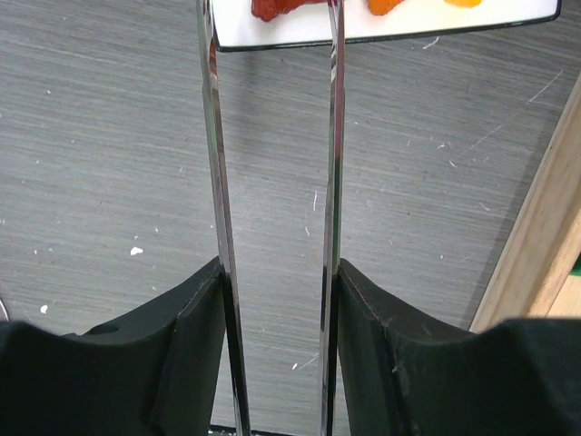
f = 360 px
Is the white rectangular plate seen at <381, 32> less than 160 mm out from the lens? (Y/N)
Answer: N
Is point <388, 417> less than 35 mm out from the lens? (Y/N)
Answer: N
Is point <508, 244> less than 200 mm out from the lens? (Y/N)
Answer: N
Is point <361, 322> less than 37 mm out from the lens? (Y/N)
Answer: N
Is point <106, 329> less than 39 mm out from the lens? (Y/N)
Answer: N
Is point <497, 183> less than 200 mm out from the lens? (Y/N)
Answer: N
Between point <388, 417> and the white rectangular plate seen at <381, 32>, what's the distance? [millimeters]
Answer: 225 mm
